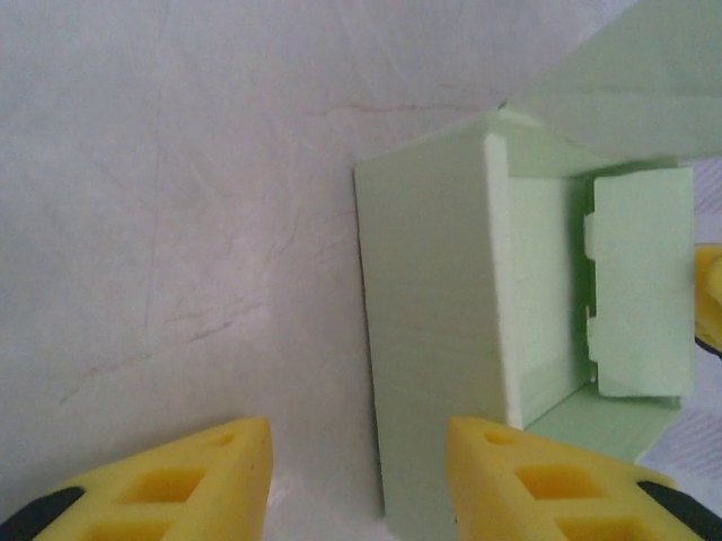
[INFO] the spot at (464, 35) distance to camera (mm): 146
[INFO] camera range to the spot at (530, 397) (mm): 180
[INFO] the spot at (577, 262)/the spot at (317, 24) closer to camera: spot at (317, 24)
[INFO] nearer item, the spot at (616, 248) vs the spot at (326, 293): spot at (326, 293)
